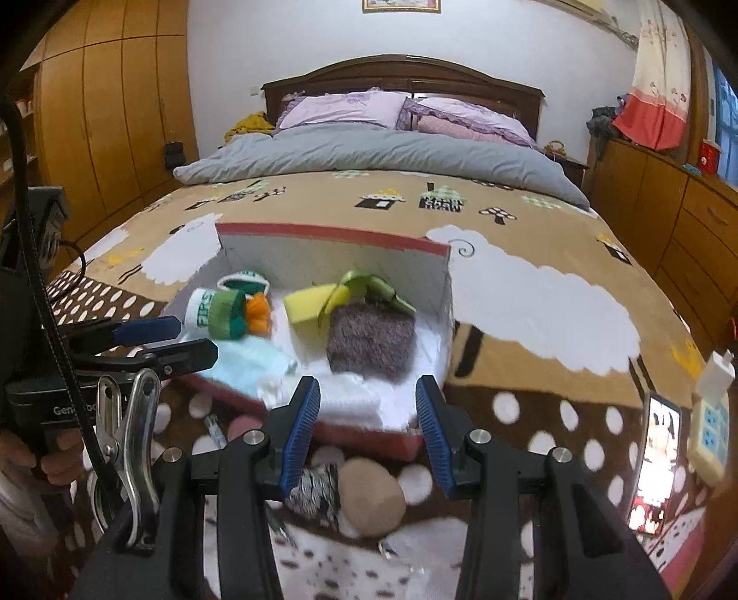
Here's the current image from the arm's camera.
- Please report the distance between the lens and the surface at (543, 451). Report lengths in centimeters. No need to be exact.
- 18 cm.
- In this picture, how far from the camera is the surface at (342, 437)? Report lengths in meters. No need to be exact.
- Around 0.18 m.
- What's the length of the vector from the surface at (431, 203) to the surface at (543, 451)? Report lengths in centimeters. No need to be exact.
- The distance is about 56 cm.
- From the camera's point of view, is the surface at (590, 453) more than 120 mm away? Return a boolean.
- true
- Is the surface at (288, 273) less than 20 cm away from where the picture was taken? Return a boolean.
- false
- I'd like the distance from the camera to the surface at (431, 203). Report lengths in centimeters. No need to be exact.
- Roughly 60 cm.
